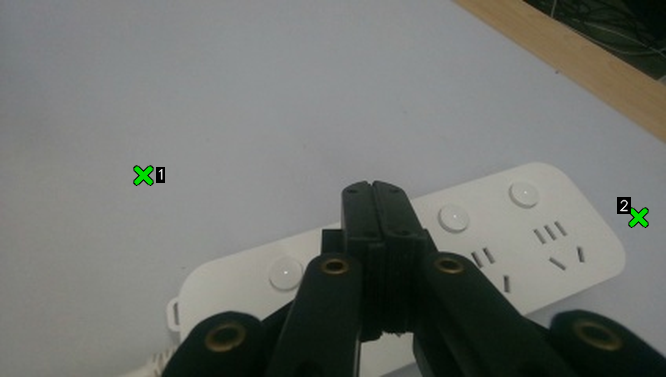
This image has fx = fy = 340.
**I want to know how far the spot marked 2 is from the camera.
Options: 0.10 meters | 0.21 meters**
0.21 meters

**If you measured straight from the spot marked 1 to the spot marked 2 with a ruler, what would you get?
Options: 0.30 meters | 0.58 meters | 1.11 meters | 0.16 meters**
0.30 meters

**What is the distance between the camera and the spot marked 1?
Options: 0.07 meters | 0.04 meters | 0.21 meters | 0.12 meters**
0.21 meters

